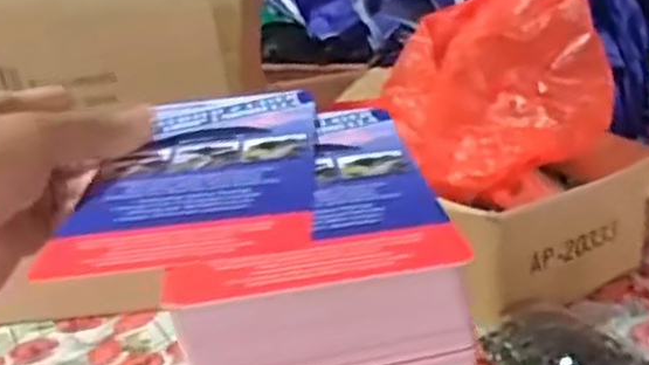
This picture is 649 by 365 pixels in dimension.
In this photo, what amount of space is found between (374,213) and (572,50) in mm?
470

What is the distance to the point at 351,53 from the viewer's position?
109.4 cm

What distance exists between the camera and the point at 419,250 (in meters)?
0.262

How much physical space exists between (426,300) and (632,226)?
484 mm

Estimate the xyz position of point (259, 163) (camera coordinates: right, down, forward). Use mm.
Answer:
(-26, -8, 352)

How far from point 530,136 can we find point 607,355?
18.7cm

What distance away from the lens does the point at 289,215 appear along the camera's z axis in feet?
0.992

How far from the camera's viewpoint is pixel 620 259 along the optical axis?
27.53 inches

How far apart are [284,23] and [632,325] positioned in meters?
0.665

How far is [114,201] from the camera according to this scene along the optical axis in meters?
0.331

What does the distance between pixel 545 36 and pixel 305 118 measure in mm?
386

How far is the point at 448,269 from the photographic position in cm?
26.0

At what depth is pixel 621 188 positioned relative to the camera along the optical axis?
67.3cm

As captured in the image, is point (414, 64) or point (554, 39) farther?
point (414, 64)

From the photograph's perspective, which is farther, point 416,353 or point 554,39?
point 554,39

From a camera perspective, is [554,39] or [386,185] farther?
[554,39]

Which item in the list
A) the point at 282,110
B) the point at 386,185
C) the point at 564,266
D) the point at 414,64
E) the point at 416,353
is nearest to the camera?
the point at 416,353

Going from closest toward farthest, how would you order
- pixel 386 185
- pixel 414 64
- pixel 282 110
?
pixel 386 185 < pixel 282 110 < pixel 414 64

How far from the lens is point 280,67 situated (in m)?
1.065

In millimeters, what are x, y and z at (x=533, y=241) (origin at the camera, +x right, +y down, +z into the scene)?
(159, 45, 642)

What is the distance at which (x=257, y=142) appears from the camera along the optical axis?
37.3cm

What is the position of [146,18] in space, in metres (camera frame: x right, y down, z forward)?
(-0.135, -0.126, 0.681)

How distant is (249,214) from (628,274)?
1.624ft
